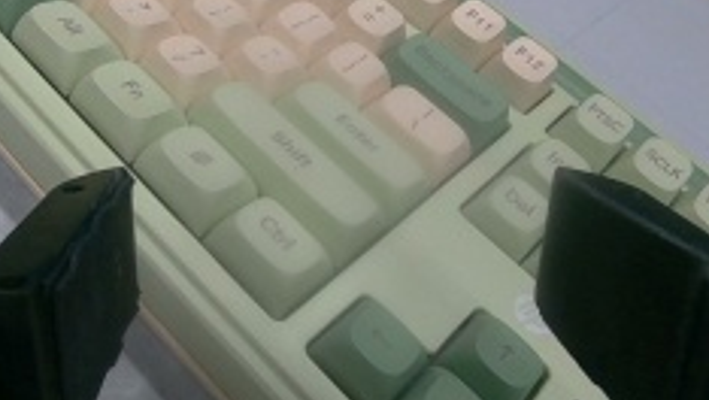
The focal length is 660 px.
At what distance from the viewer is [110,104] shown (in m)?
0.139

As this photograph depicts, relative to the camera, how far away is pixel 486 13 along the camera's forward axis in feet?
0.657

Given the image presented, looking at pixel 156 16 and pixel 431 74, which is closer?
pixel 156 16

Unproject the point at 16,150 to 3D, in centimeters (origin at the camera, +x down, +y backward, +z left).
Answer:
(-1.1, -14.3, 7.8)

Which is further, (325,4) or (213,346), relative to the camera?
(325,4)

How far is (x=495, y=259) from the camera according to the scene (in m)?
0.159

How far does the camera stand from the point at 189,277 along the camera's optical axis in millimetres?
129

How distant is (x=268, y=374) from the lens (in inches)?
4.87

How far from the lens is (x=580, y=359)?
3.70 inches

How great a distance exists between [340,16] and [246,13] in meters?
0.027

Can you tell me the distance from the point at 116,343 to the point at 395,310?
6.9 cm

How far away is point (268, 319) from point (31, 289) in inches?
2.74

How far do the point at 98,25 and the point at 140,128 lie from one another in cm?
3.3

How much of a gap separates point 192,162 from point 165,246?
19mm

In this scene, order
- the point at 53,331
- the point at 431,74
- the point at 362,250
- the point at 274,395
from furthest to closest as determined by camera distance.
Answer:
the point at 431,74
the point at 362,250
the point at 274,395
the point at 53,331

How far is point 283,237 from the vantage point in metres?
0.133

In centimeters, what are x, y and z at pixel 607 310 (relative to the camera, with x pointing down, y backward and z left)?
(1.4, -8.9, -3.2)

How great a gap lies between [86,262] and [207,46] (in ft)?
0.315

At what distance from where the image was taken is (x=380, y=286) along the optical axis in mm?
143

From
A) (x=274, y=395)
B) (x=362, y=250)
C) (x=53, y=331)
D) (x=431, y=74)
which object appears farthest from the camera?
(x=431, y=74)

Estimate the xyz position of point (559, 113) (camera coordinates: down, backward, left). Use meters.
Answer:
(-0.025, -0.200, -0.059)

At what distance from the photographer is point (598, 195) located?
9.1 cm

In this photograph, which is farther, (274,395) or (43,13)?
(43,13)
